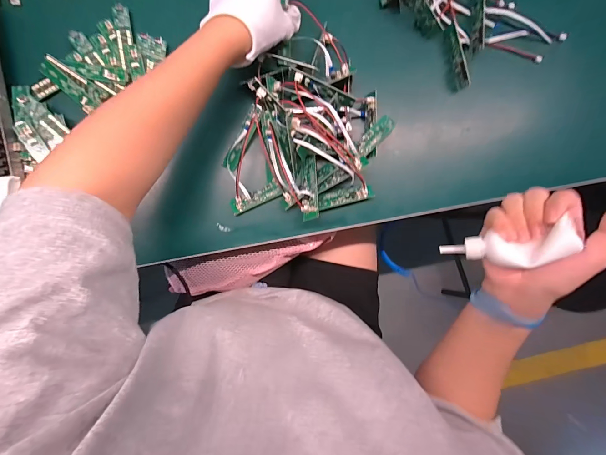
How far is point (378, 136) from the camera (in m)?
0.351
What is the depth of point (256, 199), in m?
0.355
